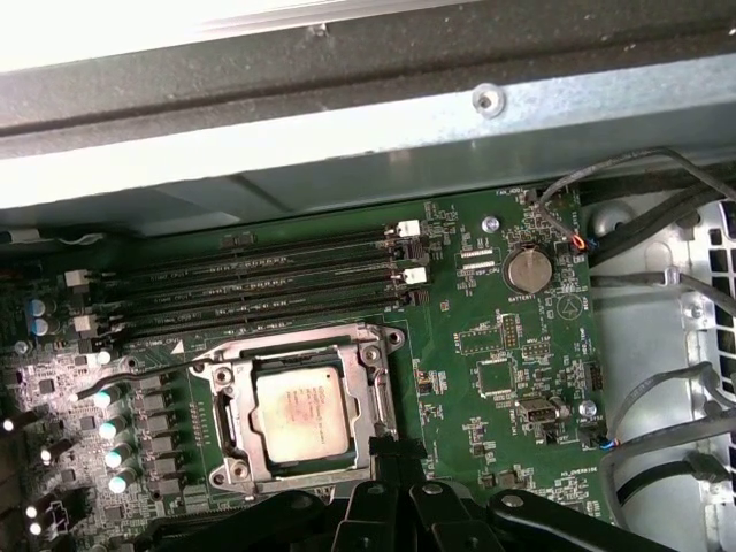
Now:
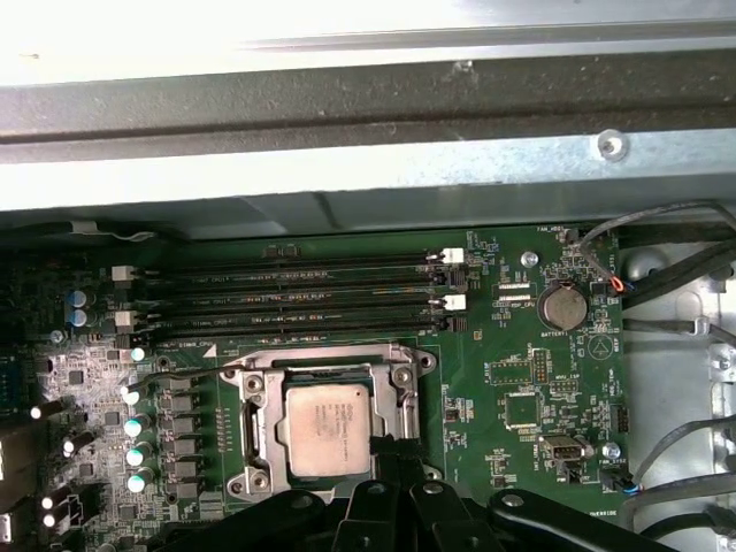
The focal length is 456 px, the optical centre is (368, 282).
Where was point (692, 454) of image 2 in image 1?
[670, 404]
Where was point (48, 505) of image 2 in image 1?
[33, 514]
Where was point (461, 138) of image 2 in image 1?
[326, 108]
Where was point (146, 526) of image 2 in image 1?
[134, 524]
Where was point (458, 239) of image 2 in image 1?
[416, 211]
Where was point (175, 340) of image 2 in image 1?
[141, 340]
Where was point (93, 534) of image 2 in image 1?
[83, 537]
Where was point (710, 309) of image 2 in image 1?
[680, 258]
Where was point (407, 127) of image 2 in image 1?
[267, 102]
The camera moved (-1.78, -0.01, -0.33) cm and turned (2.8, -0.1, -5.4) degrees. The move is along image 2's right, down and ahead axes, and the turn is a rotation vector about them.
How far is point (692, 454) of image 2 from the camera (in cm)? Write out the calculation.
In image 1: (670, 404)
Lens distortion: small
Corrected for the turn = (670, 404) rotated by (-2.8, 0.1, 5.4) degrees = (662, 457)
Shift in x = 662 − 692 = -30 px
Pixels from centre = 662 − 368 = 294 px
Depth = (focal length × move right − pixels from centre × move ahead) ÷ shift = (456 × (-1.78) − 294 × (-0.33)) ÷ (-30) = (-811.68 − (-97.02)) ÷ (-30) = -714.66 ÷ (-30) = 23.8 cm
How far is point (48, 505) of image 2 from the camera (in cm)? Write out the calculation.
In image 1: (33, 514)
Lens distortion: small
Corrected for the turn = (33, 514) rotated by (-2.8, 0.1, 5.4) degrees = (4, 509)
Shift in x = 4 − 48 = -44 px
Pixels from centre = 4 − 368 = -364 px
Depth = (focal length × move right − pixels from centre × move ahead) ÷ shift = (456 × (-1.78) − (-364) × (-0.33)) ÷ (-44) = (-811.68 − 120.12) ÷ (-44) = -931.8 ÷ (-44) = 21.2 cm
